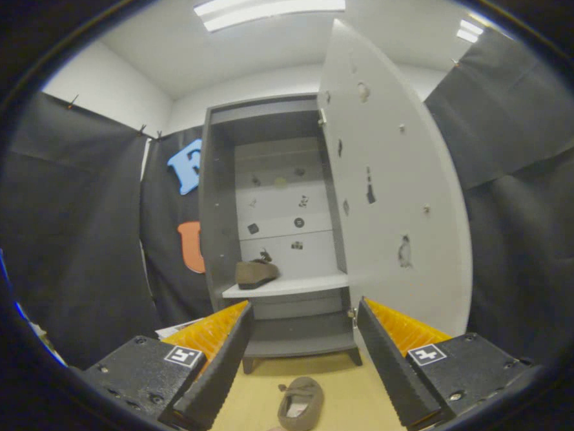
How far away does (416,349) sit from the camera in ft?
0.20

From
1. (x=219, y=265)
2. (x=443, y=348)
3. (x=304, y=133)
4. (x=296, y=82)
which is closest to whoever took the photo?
(x=443, y=348)

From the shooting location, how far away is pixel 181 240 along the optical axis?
97.0cm

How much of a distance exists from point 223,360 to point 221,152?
0.70m

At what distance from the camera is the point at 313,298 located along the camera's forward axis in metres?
0.68

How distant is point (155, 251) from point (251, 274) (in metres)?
0.75

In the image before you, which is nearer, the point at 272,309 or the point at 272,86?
the point at 272,309

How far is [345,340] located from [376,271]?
0.31 meters

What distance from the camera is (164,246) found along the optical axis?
950 mm

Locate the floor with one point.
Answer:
(348,399)

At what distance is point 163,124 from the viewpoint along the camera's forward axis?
1.62 metres

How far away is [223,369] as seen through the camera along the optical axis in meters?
0.07

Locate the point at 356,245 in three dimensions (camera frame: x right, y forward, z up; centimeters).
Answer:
(13.9, 40.0, -7.0)

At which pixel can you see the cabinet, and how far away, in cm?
[219, 199], 62.6 cm

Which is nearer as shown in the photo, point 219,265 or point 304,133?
point 219,265

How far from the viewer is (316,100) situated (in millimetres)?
574

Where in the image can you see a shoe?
(301, 404)

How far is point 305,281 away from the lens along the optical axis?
0.58m

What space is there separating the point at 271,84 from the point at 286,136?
1344 mm

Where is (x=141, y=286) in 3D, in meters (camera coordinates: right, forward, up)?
(-0.798, 0.845, -0.424)
